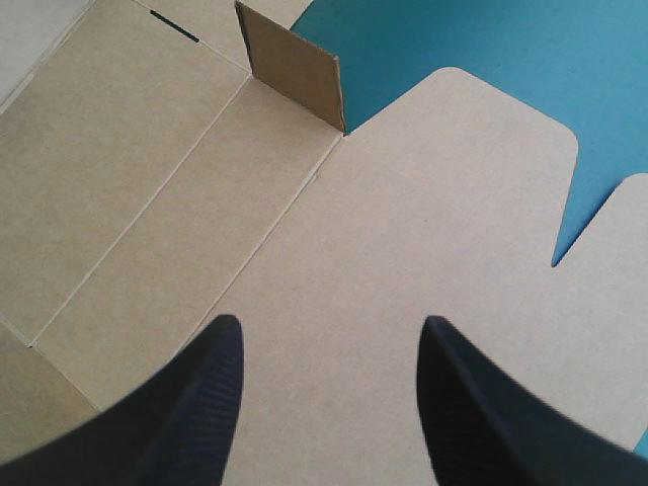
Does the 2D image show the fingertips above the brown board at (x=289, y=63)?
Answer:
no
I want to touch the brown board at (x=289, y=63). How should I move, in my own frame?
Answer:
left: 2.7 cm, up: 5.0 cm, forward: 28.2 cm
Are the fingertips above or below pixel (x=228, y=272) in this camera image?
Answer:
below
